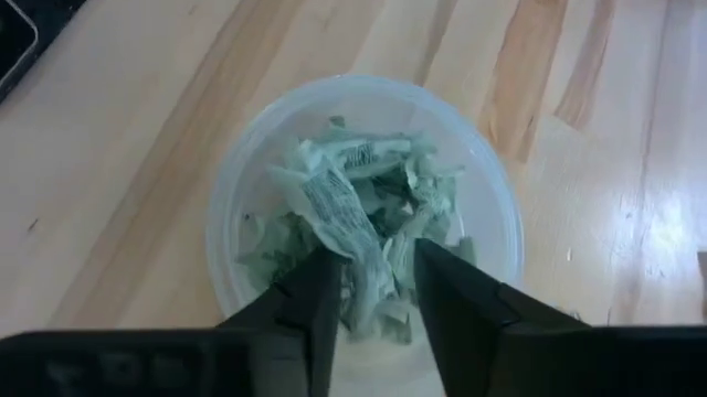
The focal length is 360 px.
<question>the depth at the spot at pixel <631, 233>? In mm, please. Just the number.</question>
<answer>256</answer>
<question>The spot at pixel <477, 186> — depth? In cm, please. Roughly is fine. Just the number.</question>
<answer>13</answer>
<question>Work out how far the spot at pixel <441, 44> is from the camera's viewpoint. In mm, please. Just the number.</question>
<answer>247</answer>
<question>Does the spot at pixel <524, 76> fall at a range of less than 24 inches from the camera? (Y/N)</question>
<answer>Y.</answer>
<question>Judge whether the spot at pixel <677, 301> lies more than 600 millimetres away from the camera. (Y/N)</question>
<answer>N.</answer>
